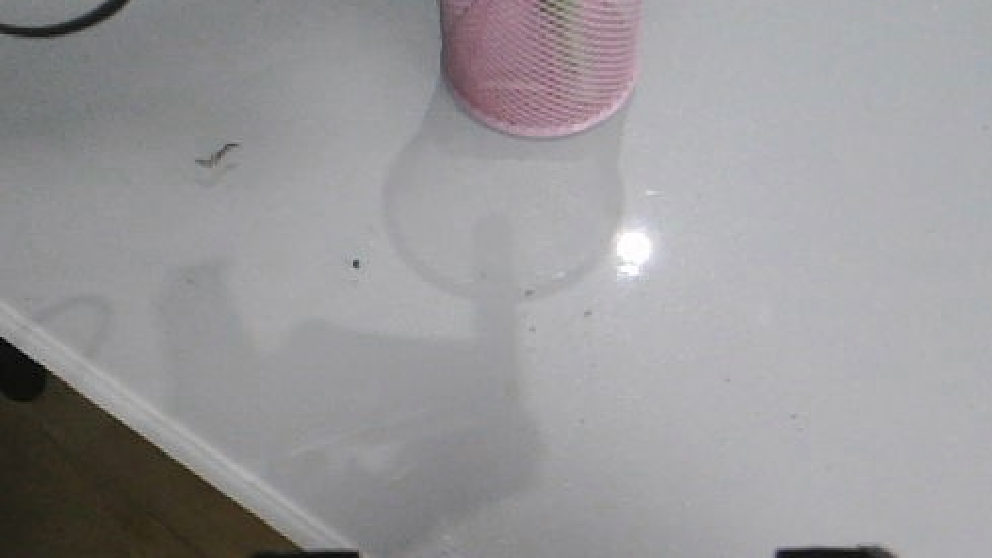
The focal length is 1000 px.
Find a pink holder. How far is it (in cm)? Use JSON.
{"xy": [540, 5], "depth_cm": 33.8}
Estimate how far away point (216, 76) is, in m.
0.409
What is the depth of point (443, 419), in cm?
34.3
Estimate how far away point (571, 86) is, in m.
0.376
